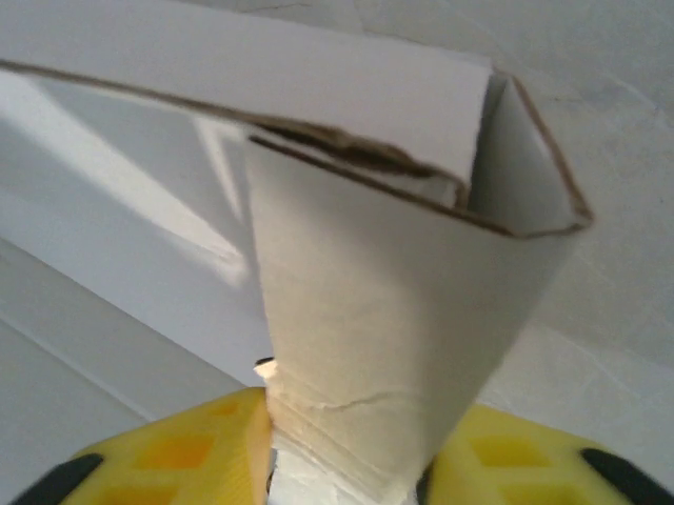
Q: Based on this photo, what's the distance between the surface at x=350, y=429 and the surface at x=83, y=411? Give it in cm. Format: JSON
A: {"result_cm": 17.3}
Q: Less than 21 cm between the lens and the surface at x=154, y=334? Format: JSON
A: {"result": true}
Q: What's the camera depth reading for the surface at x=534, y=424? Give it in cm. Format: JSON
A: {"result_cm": 7.2}
